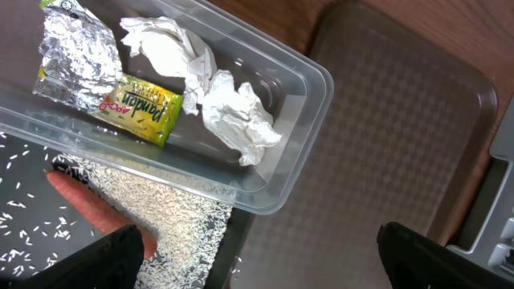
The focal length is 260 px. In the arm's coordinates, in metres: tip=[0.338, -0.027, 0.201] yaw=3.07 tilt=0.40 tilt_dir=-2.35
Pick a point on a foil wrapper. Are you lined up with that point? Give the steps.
Foil wrapper: at (81, 73)
Going straight down, the gripper lands at: (209, 147)
Gap right in the image ≈ -0.117 m
Gap up in the image ≈ 0.075 m
Image right, in the arm's axes = (cos(yaw), sin(yaw)) = (cos(3.07), sin(3.07)) = (-0.997, 0.072)
Image up, in the arm's axes = (-sin(yaw), cos(yaw)) = (-0.072, -0.997)
Move = gap right × image right + gap up × image up = -0.117 × (-0.997, 0.072) + 0.075 × (-0.072, -0.997) = (0.111, -0.083) m
Goal = tip + move = (0.338, -0.027) + (0.111, -0.083) = (0.449, -0.110) m
Length of the move = √(0.111² + (-0.083)²) = 0.139 m
Lined up (within 0.02 m)? 0.139 ≥ 0.02, so no
